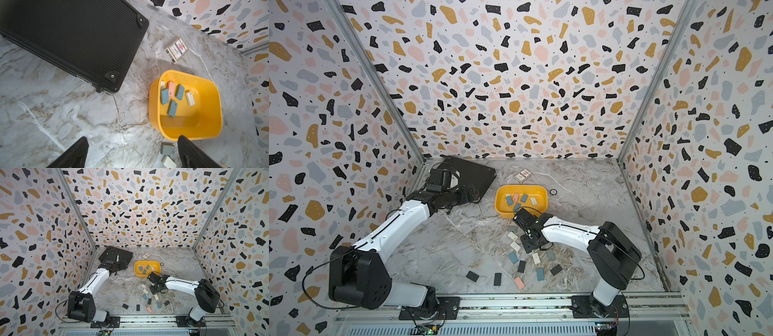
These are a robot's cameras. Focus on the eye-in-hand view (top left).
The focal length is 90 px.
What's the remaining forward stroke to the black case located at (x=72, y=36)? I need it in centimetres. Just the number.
14
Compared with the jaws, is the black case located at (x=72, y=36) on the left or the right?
left
